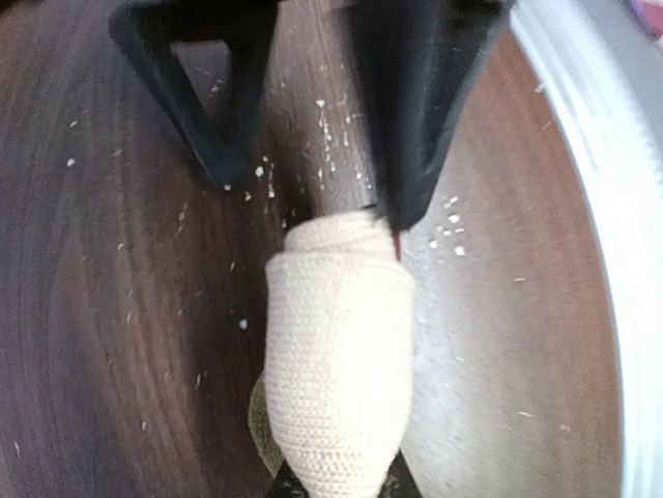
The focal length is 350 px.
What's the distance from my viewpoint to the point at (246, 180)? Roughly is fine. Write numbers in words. fourteen centimetres
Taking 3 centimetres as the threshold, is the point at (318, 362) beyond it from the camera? yes
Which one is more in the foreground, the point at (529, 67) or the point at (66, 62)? the point at (66, 62)
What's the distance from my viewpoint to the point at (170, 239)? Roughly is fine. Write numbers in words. thirteen centimetres
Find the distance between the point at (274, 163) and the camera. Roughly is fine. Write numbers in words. fourteen centimetres
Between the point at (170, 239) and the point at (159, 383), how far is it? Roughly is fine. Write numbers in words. six centimetres
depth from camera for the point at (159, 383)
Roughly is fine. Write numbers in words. eleven centimetres
